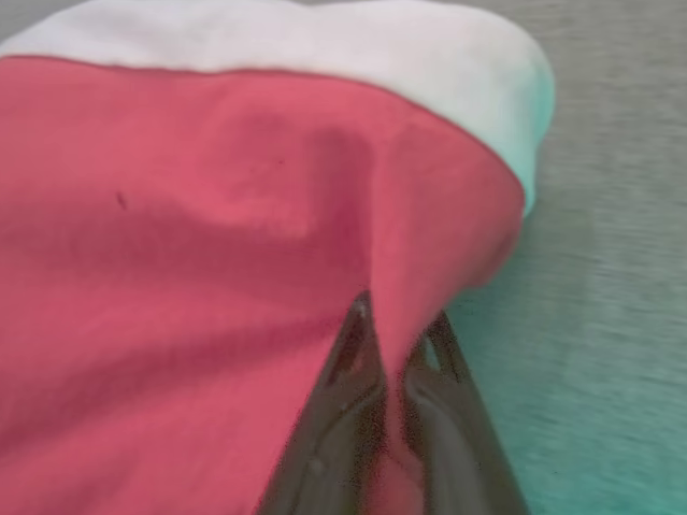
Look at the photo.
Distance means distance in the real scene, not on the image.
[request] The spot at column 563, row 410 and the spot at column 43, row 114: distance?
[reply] 13.1 centimeters
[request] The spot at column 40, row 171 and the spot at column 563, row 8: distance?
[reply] 13.4 centimeters
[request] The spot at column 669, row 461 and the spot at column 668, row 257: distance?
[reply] 3.9 centimeters
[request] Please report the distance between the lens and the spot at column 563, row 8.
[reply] 13.6 centimeters
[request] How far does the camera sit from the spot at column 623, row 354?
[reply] 9.6 centimeters
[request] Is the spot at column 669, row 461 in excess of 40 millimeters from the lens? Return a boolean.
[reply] True
